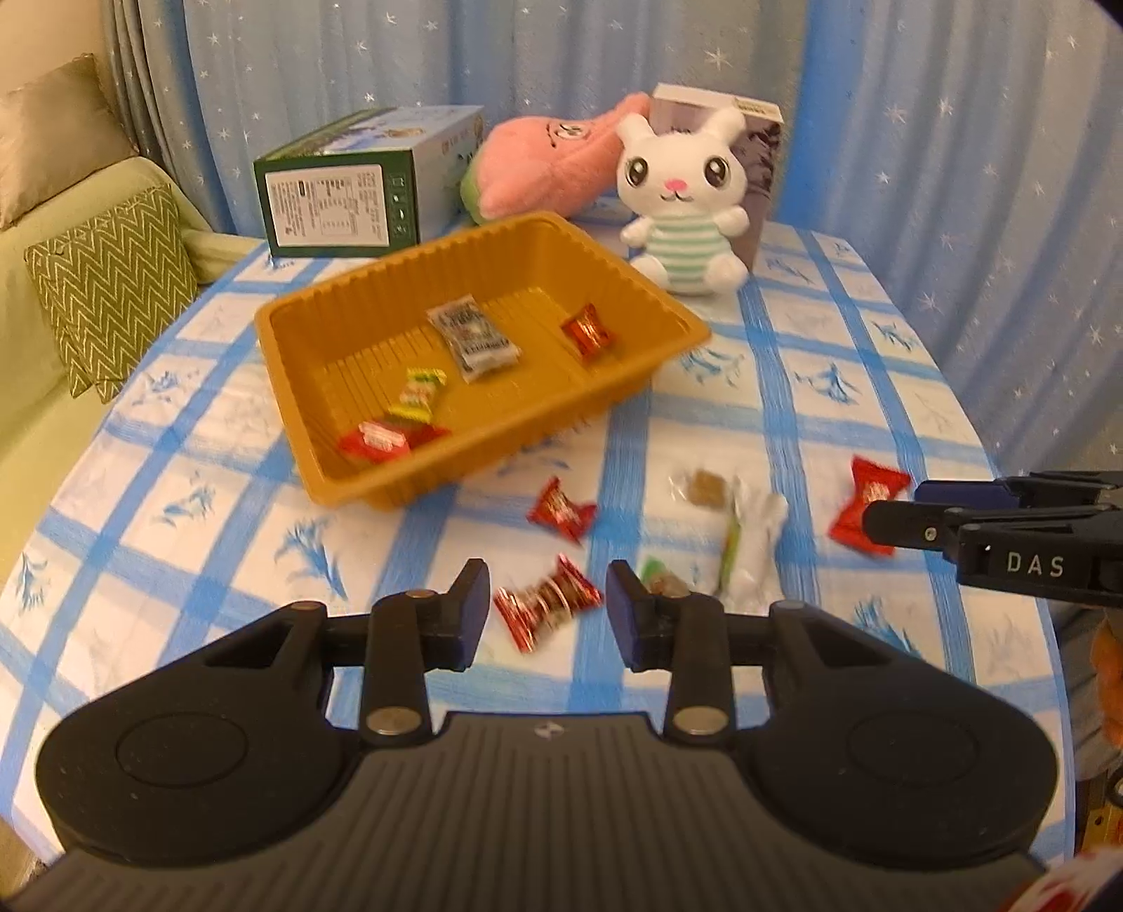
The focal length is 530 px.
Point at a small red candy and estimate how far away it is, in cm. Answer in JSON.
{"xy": [562, 508], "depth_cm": 30.3}
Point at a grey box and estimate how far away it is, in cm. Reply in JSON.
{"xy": [755, 151], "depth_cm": 43.8}
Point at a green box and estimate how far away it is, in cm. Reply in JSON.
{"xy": [351, 189], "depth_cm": 47.6}
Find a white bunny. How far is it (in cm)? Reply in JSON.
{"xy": [683, 203], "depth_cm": 42.7}
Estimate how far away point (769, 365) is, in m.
0.419
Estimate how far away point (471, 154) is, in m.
0.610
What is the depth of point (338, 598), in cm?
27.5
